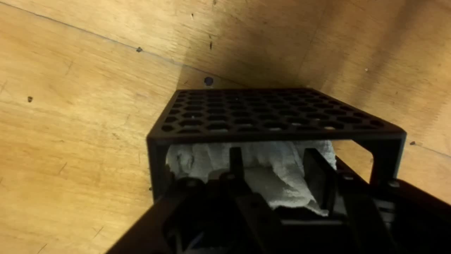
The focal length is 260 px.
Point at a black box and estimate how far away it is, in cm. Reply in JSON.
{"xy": [275, 135], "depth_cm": 13.1}
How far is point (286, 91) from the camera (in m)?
0.236
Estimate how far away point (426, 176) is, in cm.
30.4
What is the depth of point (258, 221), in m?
0.088
